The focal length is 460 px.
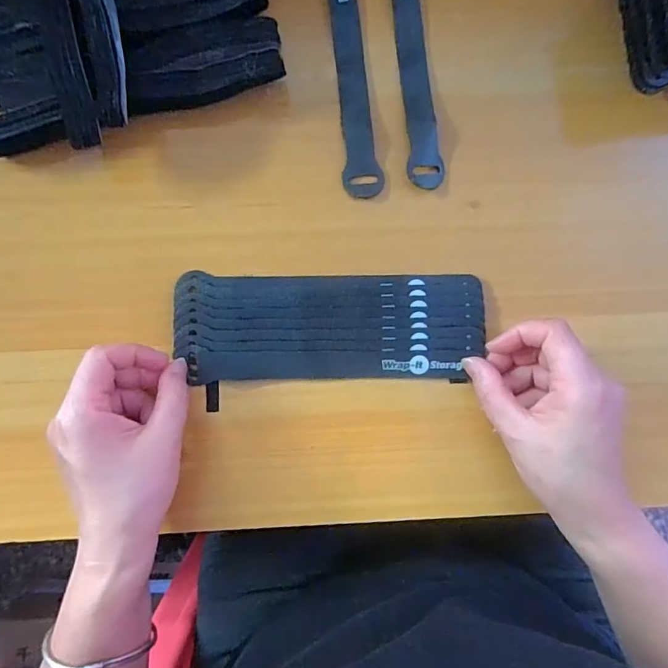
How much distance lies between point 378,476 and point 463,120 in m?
0.250

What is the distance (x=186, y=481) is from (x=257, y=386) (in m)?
0.078

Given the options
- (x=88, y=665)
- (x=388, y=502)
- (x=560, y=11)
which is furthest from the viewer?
(x=560, y=11)

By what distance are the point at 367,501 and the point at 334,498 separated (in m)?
0.022

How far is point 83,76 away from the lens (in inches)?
11.00

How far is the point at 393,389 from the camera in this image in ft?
1.012

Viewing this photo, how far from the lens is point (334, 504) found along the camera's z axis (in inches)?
12.11

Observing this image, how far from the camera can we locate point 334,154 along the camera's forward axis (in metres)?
0.316

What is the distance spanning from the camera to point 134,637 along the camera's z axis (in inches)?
9.94

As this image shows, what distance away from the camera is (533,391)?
0.983 ft

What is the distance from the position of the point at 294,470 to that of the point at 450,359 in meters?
0.127

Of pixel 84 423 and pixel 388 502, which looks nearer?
pixel 84 423

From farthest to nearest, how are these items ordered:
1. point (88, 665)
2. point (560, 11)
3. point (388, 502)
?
1. point (560, 11)
2. point (388, 502)
3. point (88, 665)

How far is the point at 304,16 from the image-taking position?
1.058ft

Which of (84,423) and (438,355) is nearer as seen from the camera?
(84,423)

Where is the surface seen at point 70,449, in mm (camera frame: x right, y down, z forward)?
(-137, 60, 241)

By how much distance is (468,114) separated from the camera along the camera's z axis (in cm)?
32.1

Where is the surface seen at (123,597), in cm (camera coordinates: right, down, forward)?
(-11.0, 13.7, 24.3)

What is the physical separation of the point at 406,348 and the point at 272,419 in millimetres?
100

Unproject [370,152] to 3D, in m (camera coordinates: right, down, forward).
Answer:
(0.025, -0.124, 0.316)

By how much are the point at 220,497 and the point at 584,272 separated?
0.292 m

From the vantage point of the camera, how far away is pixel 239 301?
303 millimetres
